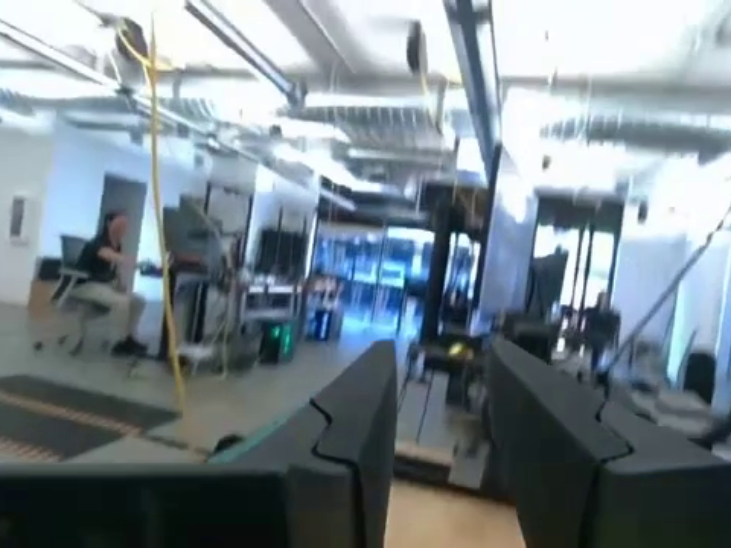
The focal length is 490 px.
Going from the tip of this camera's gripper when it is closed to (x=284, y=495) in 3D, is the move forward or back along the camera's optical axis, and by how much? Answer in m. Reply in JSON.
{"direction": "back", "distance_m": 0.073}

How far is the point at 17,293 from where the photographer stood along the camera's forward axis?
231.22 inches

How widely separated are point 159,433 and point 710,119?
15.613ft

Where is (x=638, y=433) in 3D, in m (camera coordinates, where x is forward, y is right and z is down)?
(0.062, 0.036, 0.021)

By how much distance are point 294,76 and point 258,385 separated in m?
2.856

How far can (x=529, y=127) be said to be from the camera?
169.17 inches

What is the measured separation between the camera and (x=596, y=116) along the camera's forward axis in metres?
4.033

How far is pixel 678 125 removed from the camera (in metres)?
3.927

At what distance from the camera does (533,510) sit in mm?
79

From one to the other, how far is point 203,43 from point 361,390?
195.20 inches

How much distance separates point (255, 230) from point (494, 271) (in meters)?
4.541

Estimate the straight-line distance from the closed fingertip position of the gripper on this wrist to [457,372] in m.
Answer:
1.215

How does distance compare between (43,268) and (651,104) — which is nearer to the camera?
(651,104)

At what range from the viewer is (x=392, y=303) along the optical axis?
575.0cm

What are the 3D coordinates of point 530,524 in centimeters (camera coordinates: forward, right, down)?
(8.0, 2.8, 4.2)

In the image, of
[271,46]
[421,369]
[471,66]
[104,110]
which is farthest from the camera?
[104,110]

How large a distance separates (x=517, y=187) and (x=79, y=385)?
3.789 m

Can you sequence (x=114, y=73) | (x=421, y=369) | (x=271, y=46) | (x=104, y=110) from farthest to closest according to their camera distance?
(x=104, y=110) → (x=114, y=73) → (x=271, y=46) → (x=421, y=369)

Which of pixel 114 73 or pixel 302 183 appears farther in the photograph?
pixel 302 183

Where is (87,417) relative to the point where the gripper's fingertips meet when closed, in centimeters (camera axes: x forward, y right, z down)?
(319.9, -182.1, 92.0)

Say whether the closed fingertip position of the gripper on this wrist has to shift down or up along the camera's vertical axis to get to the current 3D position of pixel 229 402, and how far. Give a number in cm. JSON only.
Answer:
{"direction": "down", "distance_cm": 99.7}

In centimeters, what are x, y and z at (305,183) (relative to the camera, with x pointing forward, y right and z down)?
(591.4, -69.8, -107.2)

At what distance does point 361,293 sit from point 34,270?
375.9cm

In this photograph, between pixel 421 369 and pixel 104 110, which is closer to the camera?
pixel 421 369

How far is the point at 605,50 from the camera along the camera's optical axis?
347.0cm

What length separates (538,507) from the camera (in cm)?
7.7

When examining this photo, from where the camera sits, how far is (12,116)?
5.929 m
